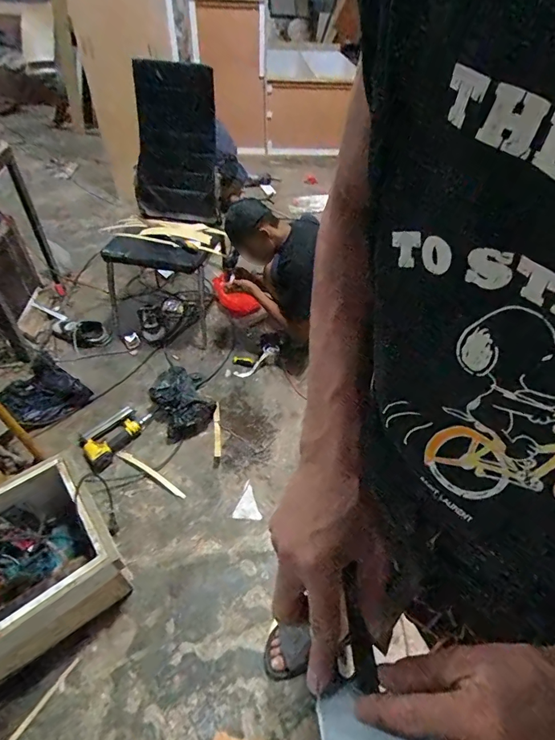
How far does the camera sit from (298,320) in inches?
73.96

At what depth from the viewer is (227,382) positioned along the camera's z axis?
1707 millimetres

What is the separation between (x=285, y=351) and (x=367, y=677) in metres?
1.553

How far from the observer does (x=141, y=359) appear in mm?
1817

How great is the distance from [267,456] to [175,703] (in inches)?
28.83

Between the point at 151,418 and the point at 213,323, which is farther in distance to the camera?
the point at 213,323

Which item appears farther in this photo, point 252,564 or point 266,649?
point 252,564

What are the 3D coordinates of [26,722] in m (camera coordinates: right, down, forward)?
(-0.590, 0.827, 0.951)

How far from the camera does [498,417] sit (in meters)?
0.236

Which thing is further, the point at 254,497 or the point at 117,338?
the point at 117,338

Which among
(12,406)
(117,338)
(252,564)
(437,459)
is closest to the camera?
(437,459)

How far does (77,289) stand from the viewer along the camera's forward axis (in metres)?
2.196

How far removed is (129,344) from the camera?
74.45 inches

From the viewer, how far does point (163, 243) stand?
1657 mm

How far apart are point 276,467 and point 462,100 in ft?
4.447

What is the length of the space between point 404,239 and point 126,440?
145.6 centimetres

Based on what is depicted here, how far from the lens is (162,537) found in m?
1.263

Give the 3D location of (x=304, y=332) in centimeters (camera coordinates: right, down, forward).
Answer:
(12.5, -17.2, 186.7)

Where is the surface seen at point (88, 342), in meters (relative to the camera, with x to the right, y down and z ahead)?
(-0.888, -0.127, 1.897)

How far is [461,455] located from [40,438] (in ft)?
5.189

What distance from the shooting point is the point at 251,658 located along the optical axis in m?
1.029

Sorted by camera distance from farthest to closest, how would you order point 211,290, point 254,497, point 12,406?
1. point 211,290
2. point 12,406
3. point 254,497

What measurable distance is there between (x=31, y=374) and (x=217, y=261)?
1.031 meters
